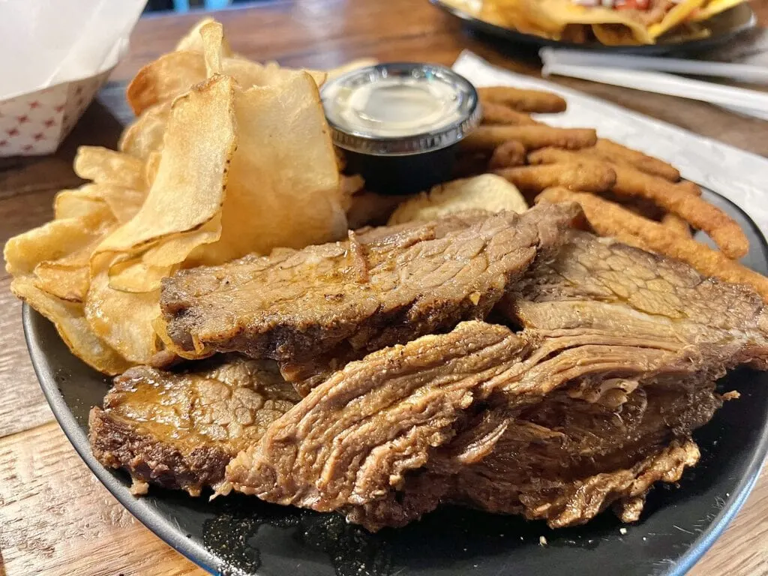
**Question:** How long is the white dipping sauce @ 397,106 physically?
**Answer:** My estimate is 0.050 meters.

